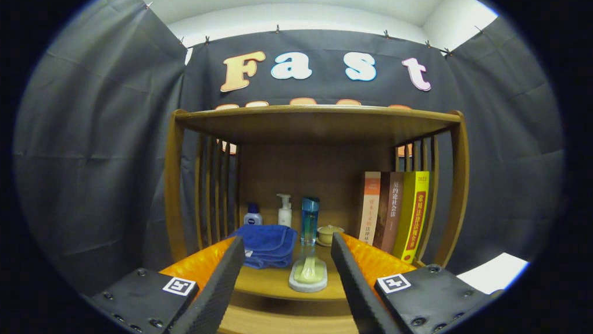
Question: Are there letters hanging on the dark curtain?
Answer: Yes, colorful letters hang on the dark curtain.

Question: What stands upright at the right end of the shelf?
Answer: A row of books.

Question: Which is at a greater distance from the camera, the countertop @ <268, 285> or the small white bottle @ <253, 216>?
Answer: small white bottle

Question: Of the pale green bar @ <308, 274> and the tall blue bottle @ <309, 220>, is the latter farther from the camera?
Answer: Yes.

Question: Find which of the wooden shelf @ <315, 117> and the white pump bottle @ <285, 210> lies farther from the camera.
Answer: white pump bottle

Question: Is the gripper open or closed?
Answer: The gripper is open.

